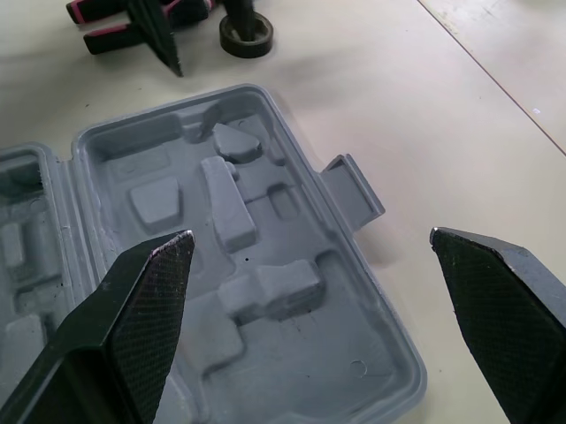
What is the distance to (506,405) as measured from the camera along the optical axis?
7.0cm

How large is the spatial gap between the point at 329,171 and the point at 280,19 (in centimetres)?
16.5

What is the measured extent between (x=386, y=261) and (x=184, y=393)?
0.119m

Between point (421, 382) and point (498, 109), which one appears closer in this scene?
point (421, 382)

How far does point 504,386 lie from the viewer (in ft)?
0.231

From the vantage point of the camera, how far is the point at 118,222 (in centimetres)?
18.8

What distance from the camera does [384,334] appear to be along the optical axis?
0.529ft

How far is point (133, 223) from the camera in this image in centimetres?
18.8

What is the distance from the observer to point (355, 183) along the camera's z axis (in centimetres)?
18.4

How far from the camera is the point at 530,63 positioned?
0.280 m

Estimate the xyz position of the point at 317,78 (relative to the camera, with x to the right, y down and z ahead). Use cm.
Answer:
(2.4, -9.8, 25.4)

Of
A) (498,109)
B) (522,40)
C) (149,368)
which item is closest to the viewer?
(149,368)

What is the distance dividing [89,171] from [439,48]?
27.6 centimetres

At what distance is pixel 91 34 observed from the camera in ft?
0.793

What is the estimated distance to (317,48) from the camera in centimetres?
26.9

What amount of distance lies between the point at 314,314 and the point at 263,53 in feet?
0.636

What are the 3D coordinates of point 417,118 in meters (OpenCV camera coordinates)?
(0.093, -0.065, 0.242)

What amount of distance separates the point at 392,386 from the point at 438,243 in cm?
8.6

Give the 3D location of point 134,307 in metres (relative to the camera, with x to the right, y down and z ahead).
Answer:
(-0.028, 0.018, 0.064)

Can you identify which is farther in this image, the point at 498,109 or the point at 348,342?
the point at 498,109

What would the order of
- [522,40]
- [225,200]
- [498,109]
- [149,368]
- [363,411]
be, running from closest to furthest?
[149,368], [363,411], [225,200], [498,109], [522,40]

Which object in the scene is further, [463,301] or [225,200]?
[225,200]

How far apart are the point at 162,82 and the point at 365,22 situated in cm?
17.5
